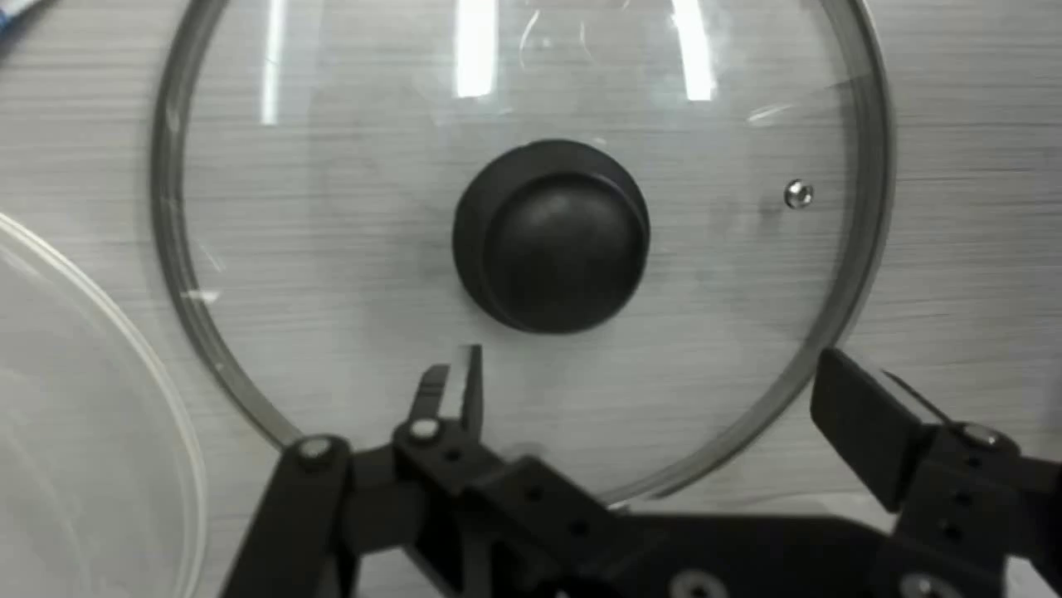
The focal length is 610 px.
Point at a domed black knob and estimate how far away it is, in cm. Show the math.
Location: (551, 223)
Edges: (453, 236), (649, 236)
Size in pixels = 649 − 453 = 196 px
Actual size ≈ 5.3 cm
Depth = focal length × actual size / size in pixels = 610 × 5.3 / 196 = 16.5 cm
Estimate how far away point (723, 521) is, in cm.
9.6
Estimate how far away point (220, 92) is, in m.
0.186
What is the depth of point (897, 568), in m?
0.076
